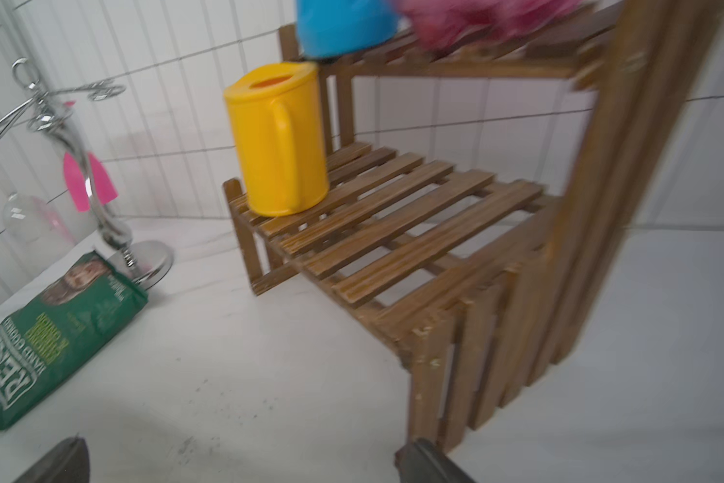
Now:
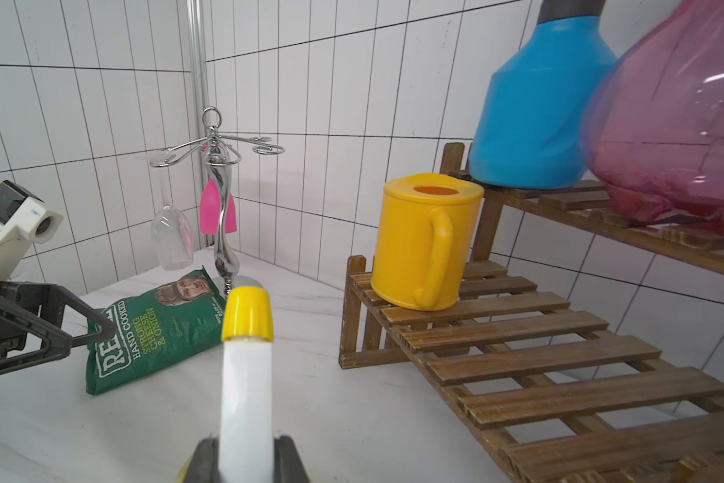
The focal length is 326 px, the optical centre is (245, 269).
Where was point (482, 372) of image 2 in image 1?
[352, 253]
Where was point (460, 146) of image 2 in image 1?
[291, 27]
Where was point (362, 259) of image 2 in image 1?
[236, 182]
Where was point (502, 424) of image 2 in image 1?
[372, 296]
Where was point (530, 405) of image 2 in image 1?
[393, 267]
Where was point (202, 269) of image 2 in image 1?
[93, 251]
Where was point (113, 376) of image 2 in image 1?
[20, 401]
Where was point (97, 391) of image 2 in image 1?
[7, 425]
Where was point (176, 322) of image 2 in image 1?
[74, 317]
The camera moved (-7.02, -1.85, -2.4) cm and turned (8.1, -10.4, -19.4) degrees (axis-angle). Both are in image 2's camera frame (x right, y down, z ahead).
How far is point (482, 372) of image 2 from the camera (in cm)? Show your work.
Match in image 1: (352, 253)
Lens distortion: small
Corrected for the turn = (352, 253) rotated by (-8.1, 10.4, 19.4) degrees = (414, 350)
Parallax in x = 414 - 482 = -68 px
Pixels from centre = 414 - 245 = 169 px
Depth = (focal length * move right - pixels from centre * move ahead) / parallax = (326 * (-7.02) - 169 * (-2.4)) / (-68) = (-2288.52 - (-405.6)) / (-68) = -1882.92 / (-68) = 27.7 cm
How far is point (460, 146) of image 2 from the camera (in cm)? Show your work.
Match in image 1: (291, 27)
Lens distortion: small, but non-square pixels can throw off triangulation
Depth ≈ 39.7 cm
